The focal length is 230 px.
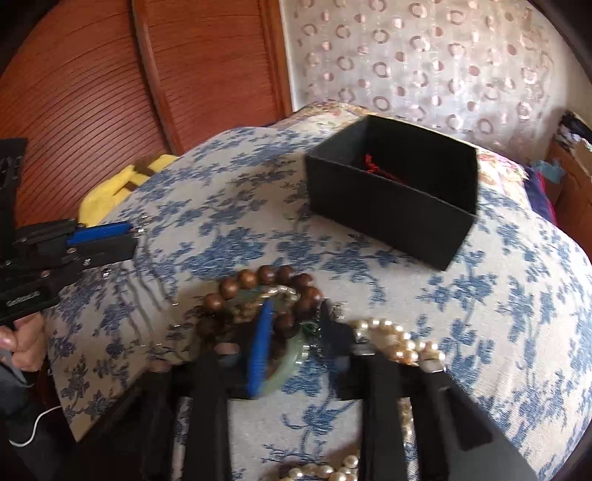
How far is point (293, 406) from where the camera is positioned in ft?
0.341

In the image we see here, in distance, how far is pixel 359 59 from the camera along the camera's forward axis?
1369mm

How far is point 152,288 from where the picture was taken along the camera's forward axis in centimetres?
16.7

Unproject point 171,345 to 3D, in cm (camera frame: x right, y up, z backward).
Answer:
(-8.7, -6.8, -13.3)

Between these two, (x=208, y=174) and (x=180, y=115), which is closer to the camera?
(x=208, y=174)

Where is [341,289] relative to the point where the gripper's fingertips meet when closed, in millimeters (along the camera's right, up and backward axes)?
(30, 9, -20)

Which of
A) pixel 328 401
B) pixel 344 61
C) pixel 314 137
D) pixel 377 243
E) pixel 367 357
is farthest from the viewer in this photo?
pixel 344 61

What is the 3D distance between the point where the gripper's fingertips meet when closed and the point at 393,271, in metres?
0.076

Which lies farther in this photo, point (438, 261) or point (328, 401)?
point (438, 261)

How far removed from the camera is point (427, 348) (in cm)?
10.9

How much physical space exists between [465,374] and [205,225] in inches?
9.66

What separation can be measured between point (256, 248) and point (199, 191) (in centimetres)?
13.0

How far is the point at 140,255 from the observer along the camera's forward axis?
0.195 meters

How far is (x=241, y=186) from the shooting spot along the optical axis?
0.801 ft

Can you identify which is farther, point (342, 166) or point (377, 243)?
point (377, 243)

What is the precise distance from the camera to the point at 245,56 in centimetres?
80.1

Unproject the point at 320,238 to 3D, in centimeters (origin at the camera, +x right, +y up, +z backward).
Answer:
(2.1, 0.9, -18.1)

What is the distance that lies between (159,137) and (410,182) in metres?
0.894

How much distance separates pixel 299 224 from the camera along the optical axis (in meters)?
0.194

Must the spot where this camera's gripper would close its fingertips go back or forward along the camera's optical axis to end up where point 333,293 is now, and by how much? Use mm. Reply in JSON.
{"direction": "forward", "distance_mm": 19}

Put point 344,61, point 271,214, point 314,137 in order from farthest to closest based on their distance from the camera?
1. point 344,61
2. point 314,137
3. point 271,214

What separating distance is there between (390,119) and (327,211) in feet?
0.438

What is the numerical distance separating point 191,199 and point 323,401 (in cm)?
23.9

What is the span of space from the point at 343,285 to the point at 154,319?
0.476ft

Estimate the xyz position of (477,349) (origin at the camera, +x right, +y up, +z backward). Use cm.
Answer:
(12.0, -6.6, -10.3)

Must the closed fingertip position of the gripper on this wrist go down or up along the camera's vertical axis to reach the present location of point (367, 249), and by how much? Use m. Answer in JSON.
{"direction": "up", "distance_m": 0.036}

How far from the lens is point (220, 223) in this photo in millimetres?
208
